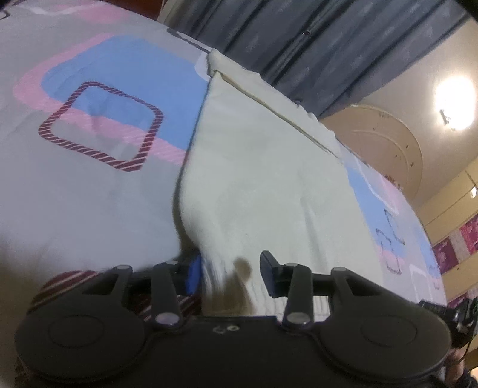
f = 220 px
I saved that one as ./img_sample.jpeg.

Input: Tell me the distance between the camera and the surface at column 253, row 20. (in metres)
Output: 0.964 metres
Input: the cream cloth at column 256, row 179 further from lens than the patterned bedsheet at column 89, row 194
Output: Yes
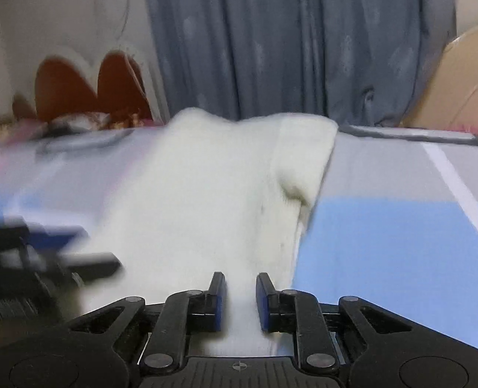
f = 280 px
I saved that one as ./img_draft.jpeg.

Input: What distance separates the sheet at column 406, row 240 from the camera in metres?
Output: 0.179 metres
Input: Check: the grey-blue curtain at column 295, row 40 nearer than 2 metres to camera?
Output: Yes
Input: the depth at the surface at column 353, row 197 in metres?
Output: 0.228 metres
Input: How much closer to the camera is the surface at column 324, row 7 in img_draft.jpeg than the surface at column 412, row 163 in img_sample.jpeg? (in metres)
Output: 0.830 metres
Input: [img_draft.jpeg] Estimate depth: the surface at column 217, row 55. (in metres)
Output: 1.073 metres
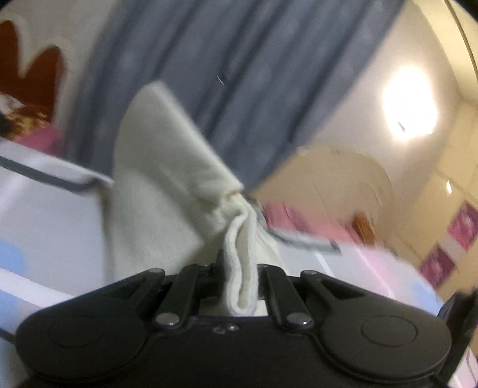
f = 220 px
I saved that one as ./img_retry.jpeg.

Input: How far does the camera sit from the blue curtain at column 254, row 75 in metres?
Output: 0.998 metres
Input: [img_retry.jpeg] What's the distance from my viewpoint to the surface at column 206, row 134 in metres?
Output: 1.128 metres
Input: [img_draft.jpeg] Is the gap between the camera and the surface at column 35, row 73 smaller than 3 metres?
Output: Yes
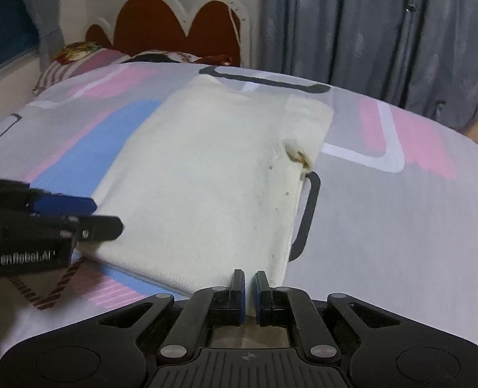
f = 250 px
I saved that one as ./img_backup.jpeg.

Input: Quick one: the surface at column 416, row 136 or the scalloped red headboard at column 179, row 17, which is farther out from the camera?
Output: The scalloped red headboard at column 179, row 17
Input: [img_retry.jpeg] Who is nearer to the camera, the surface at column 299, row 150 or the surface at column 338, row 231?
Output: The surface at column 299, row 150
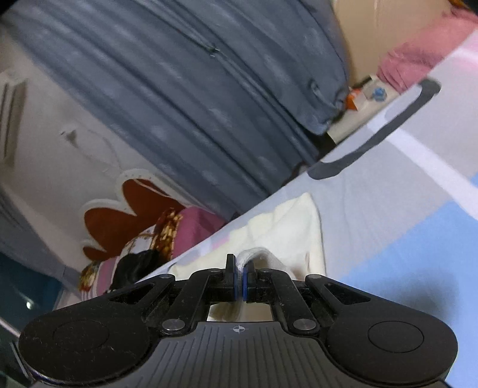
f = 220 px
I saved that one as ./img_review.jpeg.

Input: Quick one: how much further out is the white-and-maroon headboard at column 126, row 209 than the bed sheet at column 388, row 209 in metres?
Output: 1.285 metres
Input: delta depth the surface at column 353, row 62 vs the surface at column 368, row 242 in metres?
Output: 0.619 metres
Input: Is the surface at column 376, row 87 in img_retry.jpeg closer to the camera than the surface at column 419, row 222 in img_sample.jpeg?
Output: No
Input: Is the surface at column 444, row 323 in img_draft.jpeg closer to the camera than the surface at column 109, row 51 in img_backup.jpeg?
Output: Yes
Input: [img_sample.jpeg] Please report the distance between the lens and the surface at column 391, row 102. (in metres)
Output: 1.294 metres
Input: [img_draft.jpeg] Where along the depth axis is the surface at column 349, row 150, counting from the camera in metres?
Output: 0.296 metres
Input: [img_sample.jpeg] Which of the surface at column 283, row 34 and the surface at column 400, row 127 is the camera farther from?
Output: The surface at column 400, row 127
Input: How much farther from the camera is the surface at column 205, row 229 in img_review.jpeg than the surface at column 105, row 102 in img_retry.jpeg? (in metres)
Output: 0.485 metres
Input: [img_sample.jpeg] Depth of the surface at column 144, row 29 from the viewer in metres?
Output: 0.341 metres
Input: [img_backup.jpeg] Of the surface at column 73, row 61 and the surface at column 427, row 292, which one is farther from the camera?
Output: The surface at column 73, row 61
